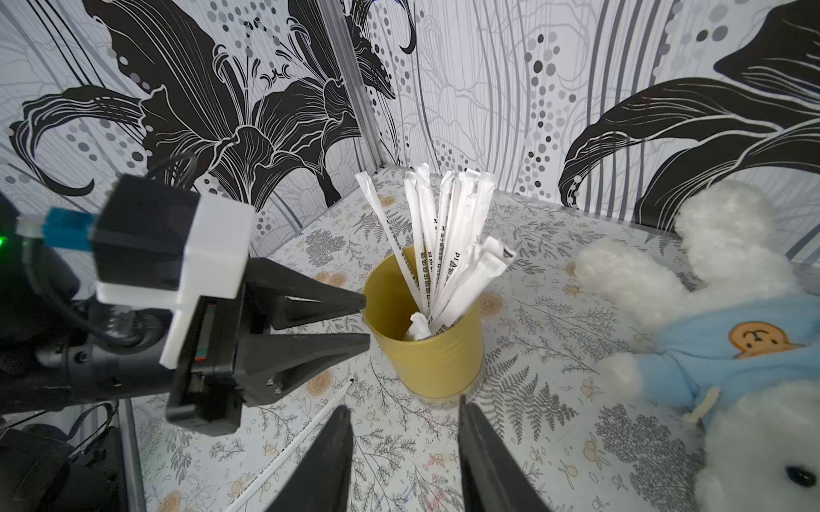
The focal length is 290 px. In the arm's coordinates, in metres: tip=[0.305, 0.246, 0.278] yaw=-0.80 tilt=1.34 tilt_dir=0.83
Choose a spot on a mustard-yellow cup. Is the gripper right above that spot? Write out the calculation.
Mustard-yellow cup: pixel (437, 365)
Going straight down, the gripper lands: below the picture
Offset right in the picture ≈ -0.006 m
Offset up in the picture ≈ 0.100 m
Picture right, in the arm's axes = (cos(yaw), sin(yaw)) = (cos(-0.80), sin(-0.80)) = (0.697, -0.717)
Picture up, in the arm's axes = (-sin(yaw), cos(yaw)) = (0.717, 0.697)
Move = offset right × picture right + offset up × picture up = -0.006 × (0.697, -0.717) + 0.100 × (0.717, 0.697) = (0.068, 0.074) m
Goal = tip + move = (0.305, 0.246) + (0.068, 0.074) = (0.373, 0.320) m
Length of the move = √(0.068² + 0.074²) = 0.100 m
Lined up (within 0.02 m)? 0.100 ≥ 0.02, so no
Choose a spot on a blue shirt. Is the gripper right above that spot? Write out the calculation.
Blue shirt: pixel (721, 340)
Going straight down, the gripper lands: below the picture
Offset right in the picture ≈ 0.237 m
Offset up in the picture ≈ 0.106 m
Picture right, in the arm's axes = (cos(yaw), sin(yaw)) = (cos(-0.80), sin(-0.80)) = (0.697, -0.717)
Picture up, in the arm's axes = (-sin(yaw), cos(yaw)) = (0.717, 0.697)
Move = offset right × picture right + offset up × picture up = 0.237 × (0.697, -0.717) + 0.106 × (0.717, 0.697) = (0.241, -0.096) m
Goal = tip + move = (0.305, 0.246) + (0.241, -0.096) = (0.546, 0.150) m
Length of the move = √(0.241² + (-0.096)²) = 0.259 m
Lined up (within 0.02 m)? 0.259 ≥ 0.02, so no
